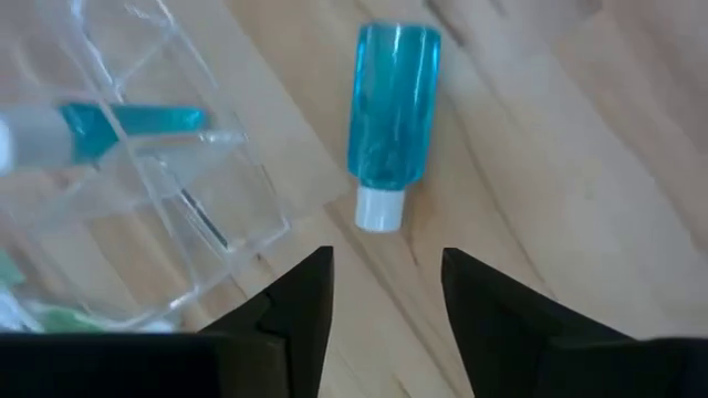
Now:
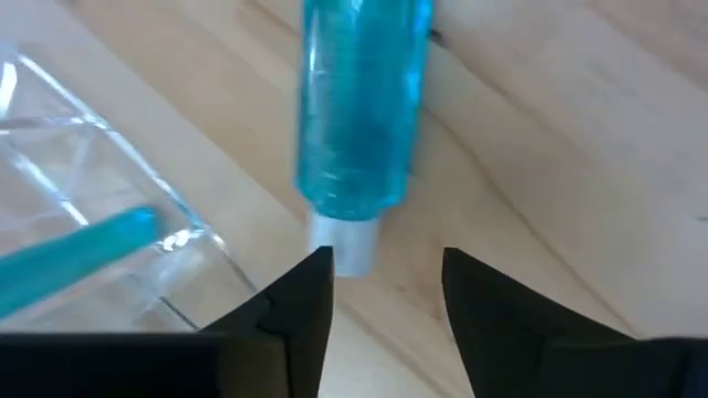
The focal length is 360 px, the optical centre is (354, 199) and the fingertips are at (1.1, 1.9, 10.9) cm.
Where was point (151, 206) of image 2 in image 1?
[202, 106]
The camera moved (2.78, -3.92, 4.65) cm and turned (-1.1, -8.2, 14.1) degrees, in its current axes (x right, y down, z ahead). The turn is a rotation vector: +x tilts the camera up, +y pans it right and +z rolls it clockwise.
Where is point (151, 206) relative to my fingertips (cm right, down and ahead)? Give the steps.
In image 1: (202, 106)
Lens distortion: small
Without the rotation = (202, 106) rotated by (1.1, 8.2, -14.1) degrees = (241, 136)
Shift in x = 241 - 151 = 90 px
Pixels from centre = 241 - 354 = -113 px
Depth = (focal length * move right - pixels from centre * move ahead) / shift = (360 * 2.78 - (-113) * 4.65) / 90 = (1000.8 - (-525.45)) / 90 = 1526.25 / 90 = 17.0 cm
Right of the camera = (x - centre x) * depth / focal length = (151 - 354) * 17.0 / 360 = -9.6 cm
Down from the camera = (y - centre y) * depth / focal length = (206 - 199) * 17.0 / 360 = 0.3 cm
From the fingertips = (right, down, depth) - fingertips = (-9.6, 0.3, 17.0) - (1.1, 1.9, 10.9) = (-10.7, -1.6, 6.1) cm
Between the fingers? no
